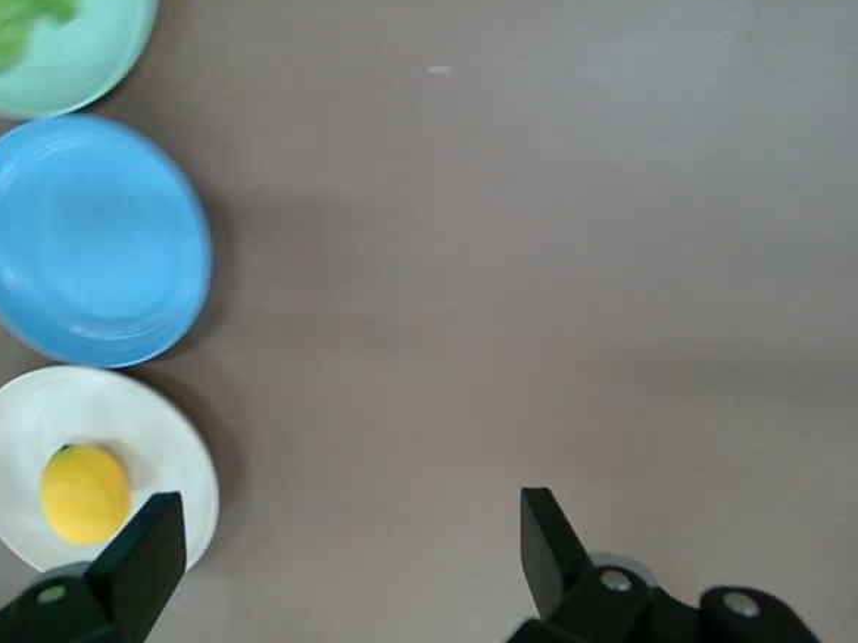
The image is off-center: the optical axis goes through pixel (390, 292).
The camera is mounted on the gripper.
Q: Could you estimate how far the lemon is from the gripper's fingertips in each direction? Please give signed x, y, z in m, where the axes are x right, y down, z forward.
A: (-0.236, 0.096, 0.292)
